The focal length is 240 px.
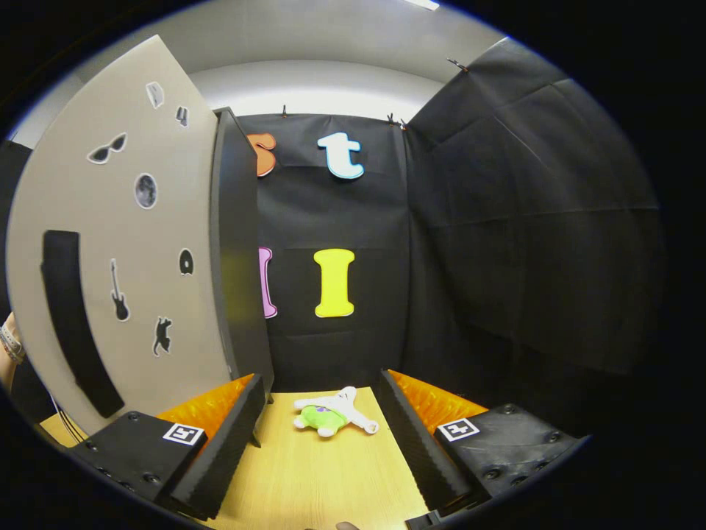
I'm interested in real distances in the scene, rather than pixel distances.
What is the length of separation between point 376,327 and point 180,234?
0.848 m

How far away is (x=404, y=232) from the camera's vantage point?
0.956m

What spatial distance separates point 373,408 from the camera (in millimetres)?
629

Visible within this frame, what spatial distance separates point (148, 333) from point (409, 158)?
1.102 m

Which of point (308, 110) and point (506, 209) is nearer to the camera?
point (506, 209)

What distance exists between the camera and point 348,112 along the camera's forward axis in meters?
0.939

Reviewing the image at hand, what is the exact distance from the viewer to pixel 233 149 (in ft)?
1.324

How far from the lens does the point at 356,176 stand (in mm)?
902

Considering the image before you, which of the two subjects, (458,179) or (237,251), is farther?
(458,179)

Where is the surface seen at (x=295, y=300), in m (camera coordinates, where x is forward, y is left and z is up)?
(0.846, 0.213, -0.151)

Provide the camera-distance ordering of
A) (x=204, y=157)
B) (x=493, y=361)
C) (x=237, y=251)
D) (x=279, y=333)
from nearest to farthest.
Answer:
(x=204, y=157) < (x=237, y=251) < (x=493, y=361) < (x=279, y=333)

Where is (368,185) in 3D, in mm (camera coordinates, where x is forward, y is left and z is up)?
(919, -73, 367)

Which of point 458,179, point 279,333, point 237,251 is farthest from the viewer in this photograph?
point 279,333

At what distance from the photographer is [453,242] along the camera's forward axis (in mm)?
738

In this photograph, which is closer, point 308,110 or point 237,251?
point 237,251

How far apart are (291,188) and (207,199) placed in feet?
1.796

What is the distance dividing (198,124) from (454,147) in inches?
29.62

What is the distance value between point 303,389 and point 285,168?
1.036m

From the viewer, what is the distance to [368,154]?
3.037 feet

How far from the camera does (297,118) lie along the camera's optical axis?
0.857 meters

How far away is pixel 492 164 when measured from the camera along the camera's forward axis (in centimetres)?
53.3

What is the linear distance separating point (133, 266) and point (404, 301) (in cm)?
93.9

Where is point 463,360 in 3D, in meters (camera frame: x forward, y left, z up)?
(0.672, -0.384, -0.352)
